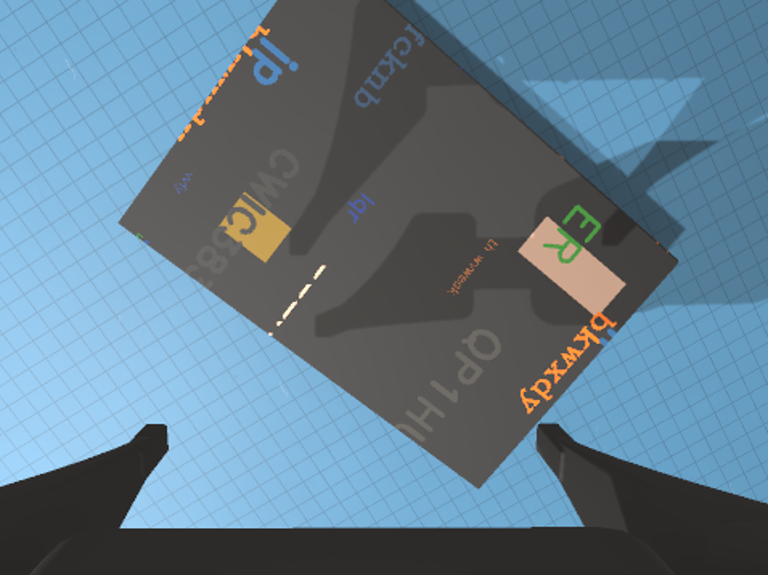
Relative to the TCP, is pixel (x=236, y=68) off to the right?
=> No.
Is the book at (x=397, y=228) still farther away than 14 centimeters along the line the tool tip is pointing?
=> No.
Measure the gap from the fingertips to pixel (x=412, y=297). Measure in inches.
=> 3.0 inches.
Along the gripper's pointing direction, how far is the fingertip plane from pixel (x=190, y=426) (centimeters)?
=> 8.0 centimeters.
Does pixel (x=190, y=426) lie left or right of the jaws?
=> Left.
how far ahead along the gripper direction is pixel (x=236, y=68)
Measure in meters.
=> 0.063 meters.
